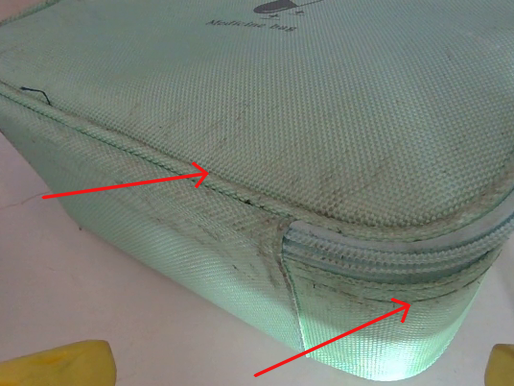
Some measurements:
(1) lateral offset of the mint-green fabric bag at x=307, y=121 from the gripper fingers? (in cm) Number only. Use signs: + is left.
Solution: -0.2
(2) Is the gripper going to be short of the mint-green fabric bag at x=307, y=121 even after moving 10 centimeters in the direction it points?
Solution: no
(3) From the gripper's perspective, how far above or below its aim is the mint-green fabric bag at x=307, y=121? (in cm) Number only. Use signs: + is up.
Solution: 4.9
